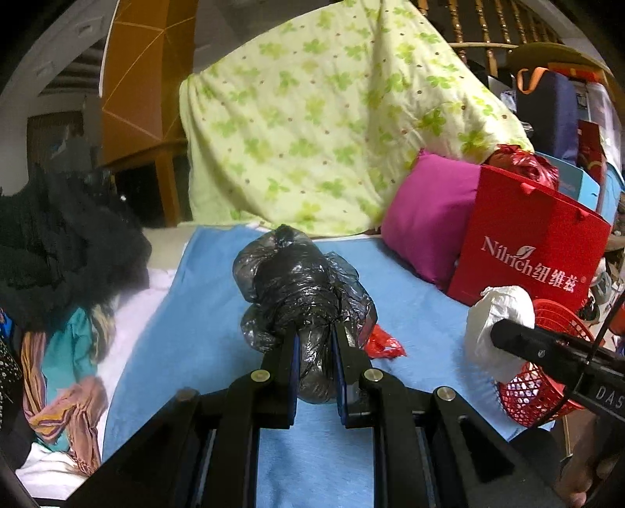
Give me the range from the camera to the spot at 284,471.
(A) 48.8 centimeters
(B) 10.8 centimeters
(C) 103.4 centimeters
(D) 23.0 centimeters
(D) 23.0 centimeters
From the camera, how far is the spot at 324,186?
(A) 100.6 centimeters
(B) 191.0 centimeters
(A) 100.6 centimeters
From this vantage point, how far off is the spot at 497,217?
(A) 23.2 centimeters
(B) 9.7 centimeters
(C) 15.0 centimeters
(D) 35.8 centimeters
(D) 35.8 centimeters
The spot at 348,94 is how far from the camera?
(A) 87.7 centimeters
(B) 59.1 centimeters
(A) 87.7 centimeters
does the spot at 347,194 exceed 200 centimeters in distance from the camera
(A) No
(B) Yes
(A) No
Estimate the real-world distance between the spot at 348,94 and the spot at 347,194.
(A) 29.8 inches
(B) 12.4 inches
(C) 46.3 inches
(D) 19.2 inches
(D) 19.2 inches
